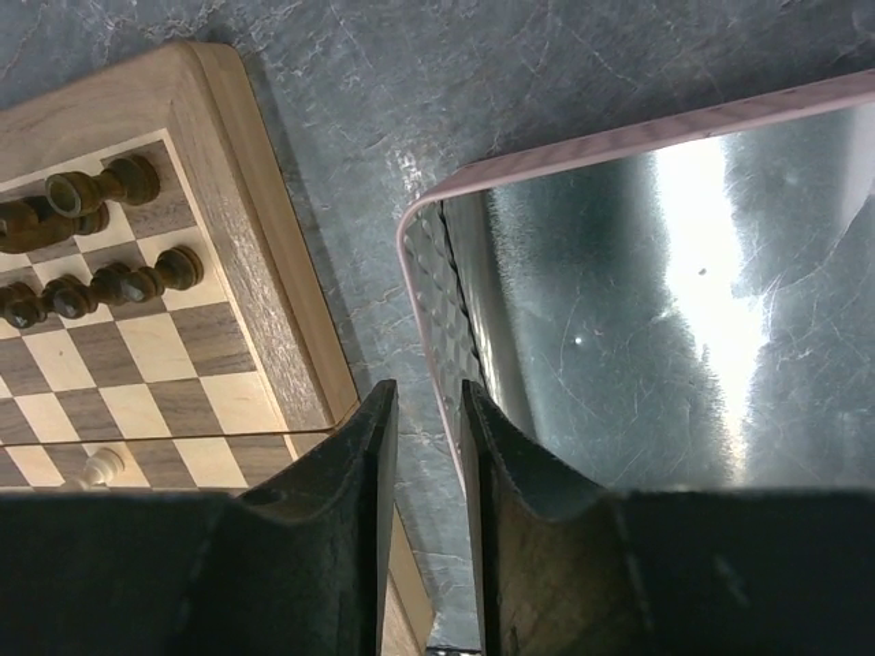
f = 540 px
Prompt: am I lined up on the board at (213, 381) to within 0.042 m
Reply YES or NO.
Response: NO

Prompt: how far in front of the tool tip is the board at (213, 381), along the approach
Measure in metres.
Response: 0.042

